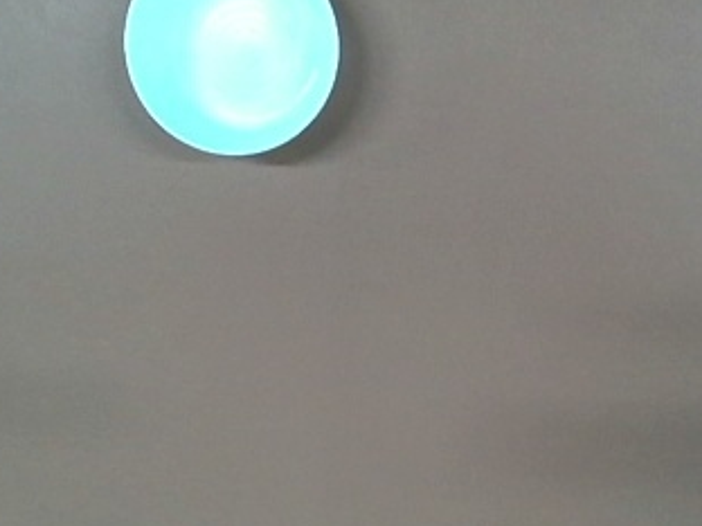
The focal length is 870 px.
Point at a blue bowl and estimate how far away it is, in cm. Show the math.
Position in the image: (230, 32)
Endpoints: (124, 44), (338, 44)
Apparent span = 338 - 124 = 214 px
Real span ≈ 11.9 cm
Distance from the camera = focal length × real span / apparent span = 870 × 11.9 / 214 = 48.4 cm
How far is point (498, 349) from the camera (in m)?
0.549
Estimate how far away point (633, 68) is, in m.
0.513
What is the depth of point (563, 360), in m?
0.548
